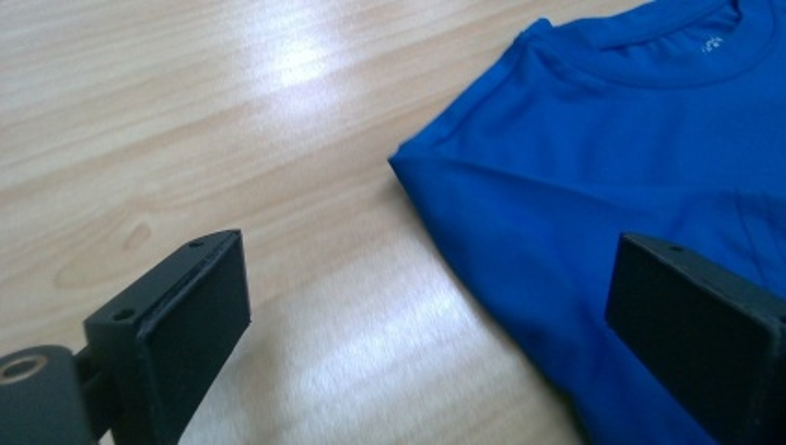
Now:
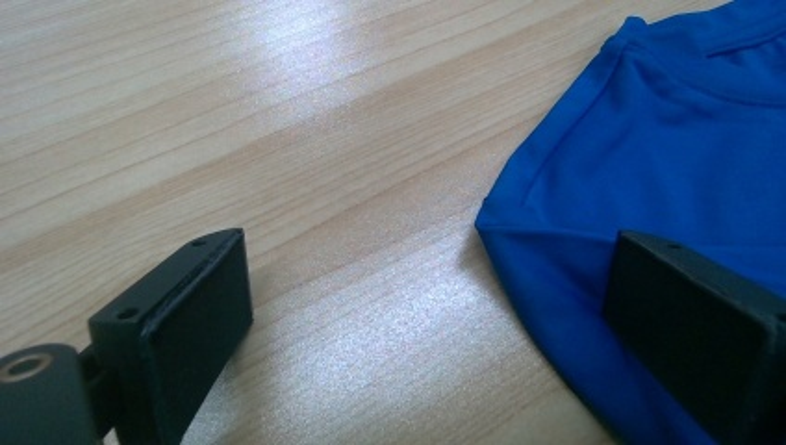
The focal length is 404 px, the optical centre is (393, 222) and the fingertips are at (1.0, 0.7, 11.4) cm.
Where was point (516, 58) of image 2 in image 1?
[447, 50]
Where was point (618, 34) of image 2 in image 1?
[527, 31]
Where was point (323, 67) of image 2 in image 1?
[301, 50]
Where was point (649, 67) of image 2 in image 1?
[547, 55]
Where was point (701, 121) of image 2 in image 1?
[591, 98]
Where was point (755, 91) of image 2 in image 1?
[636, 76]
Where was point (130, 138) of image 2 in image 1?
[124, 105]
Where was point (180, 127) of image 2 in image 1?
[166, 98]
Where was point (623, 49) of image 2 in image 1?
[527, 40]
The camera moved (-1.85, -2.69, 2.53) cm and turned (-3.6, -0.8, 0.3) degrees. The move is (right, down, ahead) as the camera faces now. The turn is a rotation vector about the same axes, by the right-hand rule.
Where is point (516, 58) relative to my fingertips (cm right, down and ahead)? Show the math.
In image 1: (447, 50)
Lens distortion: small
Corrected for the turn = (447, 50) rotated by (3.6, 0.8, -0.3) degrees = (453, 18)
Parallax in x = 453 − 516 = -63 px
Pixels from centre = 453 − 393 = 60 px
Depth = (focal length × move right − pixels from centre × move ahead) ÷ parallax = (404 × (-1.85) − 60 × 2.53) ÷ (-63) = (-747.4 − 151.8) ÷ (-63) = -899.2 ÷ (-63) = 14.3 cm
Right of the camera = (x − centre x) × depth ÷ focal length = (516 − 393) × 14.3 ÷ 404 = 4.4 cm
Down from the camera = (y − centre y) × depth ÷ focal length = (58 − 222) × 14.3 ÷ 404 = -5.8 cm
From the fingertips = (right, down, depth) − fingertips = (4.4, -5.8, 14.3) − (1.0, 0.7, 11.4) = (3.4, -6.5, 2.9) cm
Would closing now pinch that exact spot? no
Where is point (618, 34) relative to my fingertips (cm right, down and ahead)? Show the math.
In image 1: (527, 31)
Lens distortion: small
Corrected for the turn = (527, 31) rotated by (3.6, 0.8, -0.3) degrees = (537, -3)
Parallax in x = 537 − 618 = -81 px
Pixels from centre = 537 − 393 = 144 px
Depth = (focal length × move right − pixels from centre × move ahead) ÷ parallax = (404 × (-1.85) − 144 × 2.53) ÷ (-81) = (-747.4 − 364.32) ÷ (-81) = -1111.72 ÷ (-81) = 13.7 cm
Right of the camera = (x − centre x) × depth ÷ focal length = (618 − 393) × 13.7 ÷ 404 = 7.6 cm
Down from the camera = (y − centre y) × depth ÷ focal length = (34 − 222) × 13.7 ÷ 404 = -6.4 cm
From the fingertips = (right, down, depth) − fingertips = (7.6, -6.4, 13.7) − (1.0, 0.7, 11.4) = (6.6, -7.1, 2.3) cm
Would closing now pinch that exact spot? no
